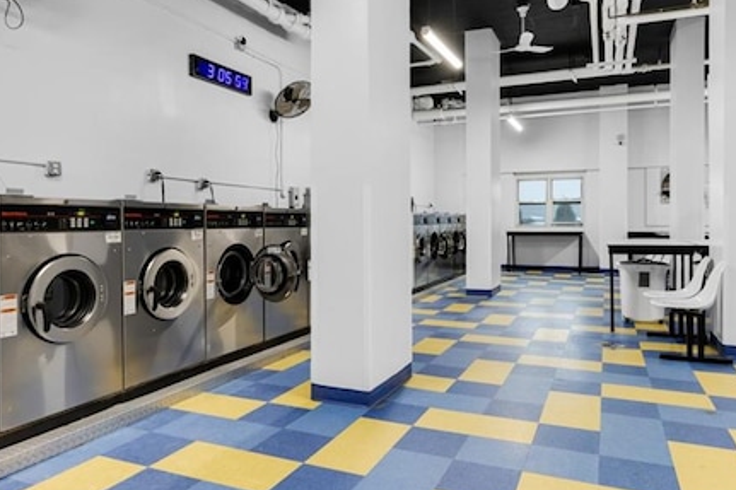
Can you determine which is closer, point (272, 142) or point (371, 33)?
point (371, 33)

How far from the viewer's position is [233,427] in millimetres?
3176

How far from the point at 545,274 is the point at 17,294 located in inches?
429

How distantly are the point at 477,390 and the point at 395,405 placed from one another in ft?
2.21

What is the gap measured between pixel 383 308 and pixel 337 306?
0.34 metres

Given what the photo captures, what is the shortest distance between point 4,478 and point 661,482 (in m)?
3.12

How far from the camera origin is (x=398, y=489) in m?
2.42

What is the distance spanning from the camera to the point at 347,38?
3512 mm

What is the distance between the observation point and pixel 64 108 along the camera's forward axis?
167 inches

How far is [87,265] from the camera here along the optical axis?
327cm

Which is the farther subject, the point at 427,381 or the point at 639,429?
the point at 427,381

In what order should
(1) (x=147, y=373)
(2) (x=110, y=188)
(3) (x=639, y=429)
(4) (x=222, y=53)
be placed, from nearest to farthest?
(3) (x=639, y=429) → (1) (x=147, y=373) → (2) (x=110, y=188) → (4) (x=222, y=53)

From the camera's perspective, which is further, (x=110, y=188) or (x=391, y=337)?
(x=110, y=188)

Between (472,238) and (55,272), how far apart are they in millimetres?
6468

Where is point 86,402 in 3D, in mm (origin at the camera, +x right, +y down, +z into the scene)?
(-1736, 967, 3255)

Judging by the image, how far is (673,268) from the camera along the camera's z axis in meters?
6.04

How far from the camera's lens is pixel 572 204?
1281 centimetres

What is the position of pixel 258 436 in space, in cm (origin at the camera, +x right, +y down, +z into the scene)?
(-63, 110, 304)

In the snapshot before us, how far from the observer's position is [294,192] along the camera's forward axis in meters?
6.84

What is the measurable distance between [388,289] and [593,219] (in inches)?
396

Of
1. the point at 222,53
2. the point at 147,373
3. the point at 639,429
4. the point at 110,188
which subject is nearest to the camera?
the point at 639,429

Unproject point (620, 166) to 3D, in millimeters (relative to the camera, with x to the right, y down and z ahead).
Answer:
(5597, -1741, 11853)

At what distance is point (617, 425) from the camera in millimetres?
3164
